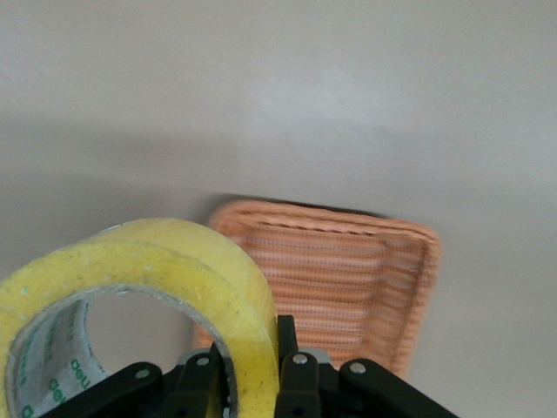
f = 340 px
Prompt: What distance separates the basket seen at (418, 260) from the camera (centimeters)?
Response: Approx. 37.4 cm.

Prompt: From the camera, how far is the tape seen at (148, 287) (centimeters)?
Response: Approx. 10.5 cm.

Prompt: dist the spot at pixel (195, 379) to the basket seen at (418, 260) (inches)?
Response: Approx. 12.7 in.

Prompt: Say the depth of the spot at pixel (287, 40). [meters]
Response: Approx. 0.347 m.

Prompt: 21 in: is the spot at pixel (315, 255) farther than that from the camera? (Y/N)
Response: N.

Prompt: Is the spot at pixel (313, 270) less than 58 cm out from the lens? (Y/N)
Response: Y.

